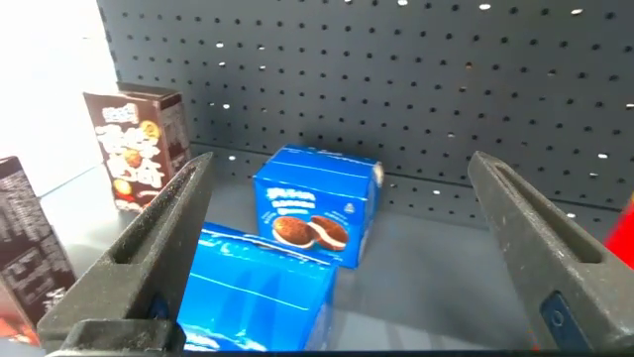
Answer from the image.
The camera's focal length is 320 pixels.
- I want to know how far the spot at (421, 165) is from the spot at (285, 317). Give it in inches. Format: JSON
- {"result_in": 11}
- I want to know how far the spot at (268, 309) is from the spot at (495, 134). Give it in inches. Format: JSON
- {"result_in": 12}
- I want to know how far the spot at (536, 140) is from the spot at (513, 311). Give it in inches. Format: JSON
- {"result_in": 7}
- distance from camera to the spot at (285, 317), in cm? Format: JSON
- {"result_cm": 17}
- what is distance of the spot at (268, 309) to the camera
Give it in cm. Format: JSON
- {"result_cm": 17}
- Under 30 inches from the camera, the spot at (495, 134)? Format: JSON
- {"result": true}
